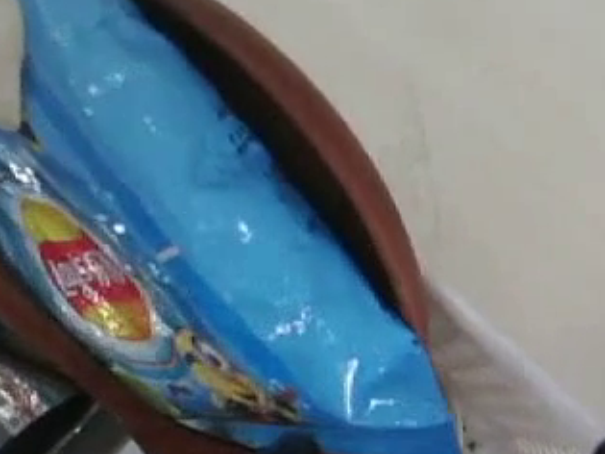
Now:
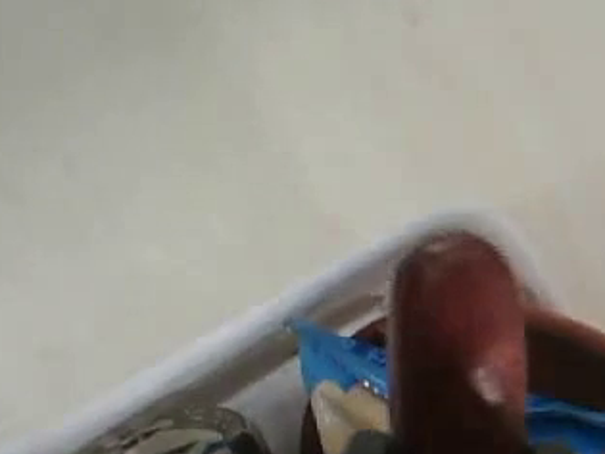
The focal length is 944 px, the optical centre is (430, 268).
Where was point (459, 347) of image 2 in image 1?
moved
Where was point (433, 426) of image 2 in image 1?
moved
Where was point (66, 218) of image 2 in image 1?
out of view
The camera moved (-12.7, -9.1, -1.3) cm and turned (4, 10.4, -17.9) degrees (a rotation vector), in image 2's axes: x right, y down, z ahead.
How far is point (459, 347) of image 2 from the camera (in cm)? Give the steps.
Match in image 1: it moved, so can't triangulate
Estimated depth ≈ 10.6 cm
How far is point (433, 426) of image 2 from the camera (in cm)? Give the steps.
Match in image 1: it moved, so can't triangulate
Estimated depth ≈ 10.8 cm
